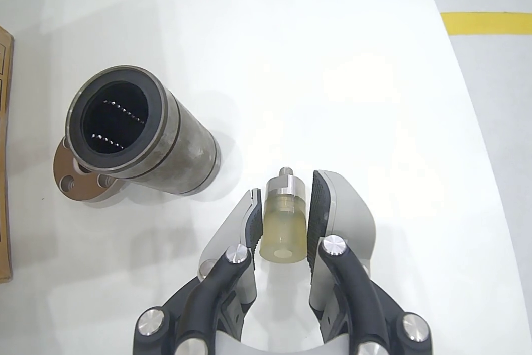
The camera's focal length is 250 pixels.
Q1. Which way should the brown flange slide to get closer to the centre of the photo, left or right?
A) right B) left
A1. A)

Q2. Would a gripper starting at the left edge of the image have more or less risk of hitting the metal cylinder located at column 126, row 126 than one at the right edge?
A) less B) more
A2. B)

